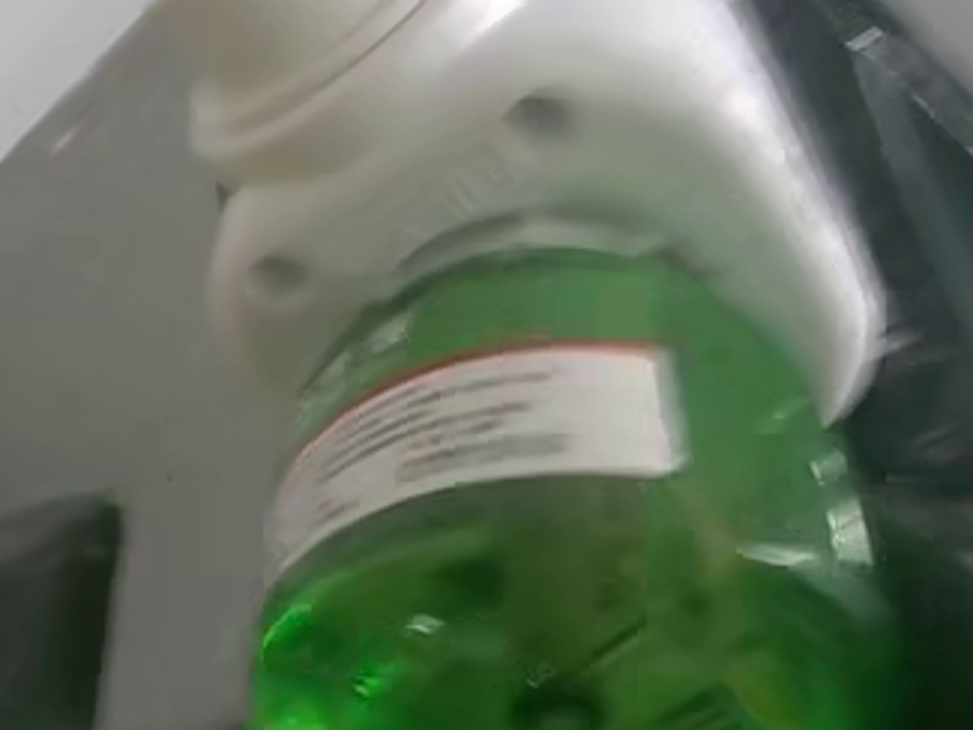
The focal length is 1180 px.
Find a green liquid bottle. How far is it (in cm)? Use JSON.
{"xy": [576, 635], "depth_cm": 7.8}
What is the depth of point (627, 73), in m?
0.09
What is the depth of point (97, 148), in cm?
67.8
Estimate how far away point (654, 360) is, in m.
0.08
